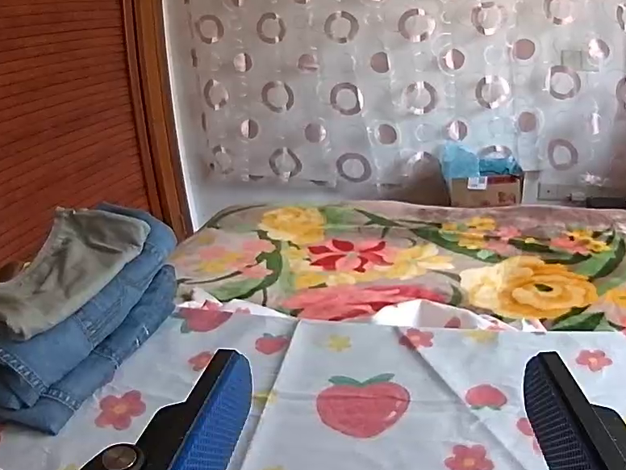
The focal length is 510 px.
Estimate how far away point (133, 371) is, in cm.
43.2
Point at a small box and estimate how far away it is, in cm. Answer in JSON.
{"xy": [469, 189], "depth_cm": 200.0}
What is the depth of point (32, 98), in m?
0.903
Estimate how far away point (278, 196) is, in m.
2.433
